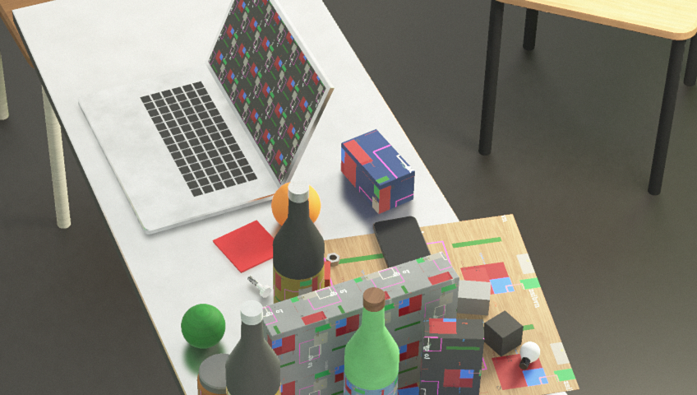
Q: Is it the bottle at x=371, y=352 or the spot at pixel x=230, y=146 that's closer to the camera?
A: The bottle at x=371, y=352.
Q: Is it the spot at pixel x=23, y=325 or the cube at x=503, y=333 that's closer to the camera?
A: The cube at x=503, y=333.
Q: Is it the spot at pixel x=223, y=361 or the spot at pixel x=391, y=140 that's closer to the camera?
A: The spot at pixel x=223, y=361.
Q: Compute the depth of the box at x=377, y=171 in camera coordinates.
A: 3.31 m.
Q: Distance between the bottle at x=371, y=352 and the spot at pixel x=23, y=325 please
A: 1.48 m.
Q: Does the ball at x=203, y=326 lie beyond 2 m of the camera?
A: Yes.
Q: From this vantage point, how far off is the spot at pixel x=504, y=318?
A: 3.12 m.
